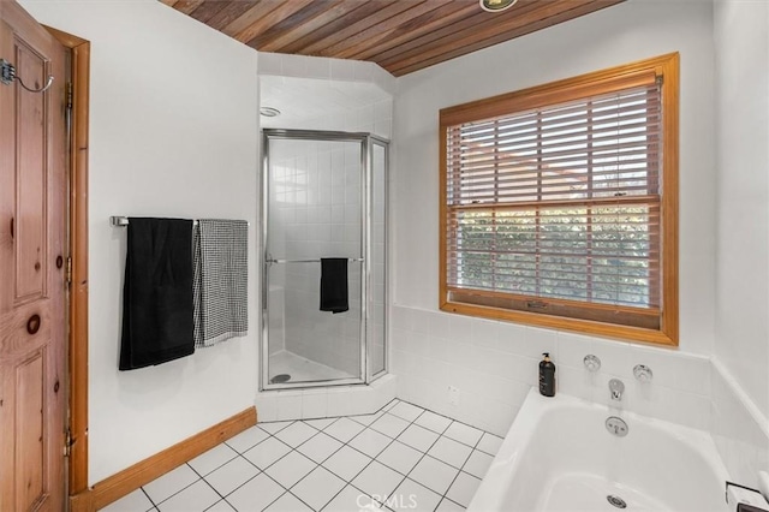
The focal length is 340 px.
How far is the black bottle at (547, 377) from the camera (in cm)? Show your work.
Edges: (547, 352), (547, 397)
Physical span ≈ 24.8 cm
Span in pixels = 397 − 352 = 45 px
Distance from the camera = focal length × physical span / span in pixels = 340 × 24.8 / 45 = 187.4 cm
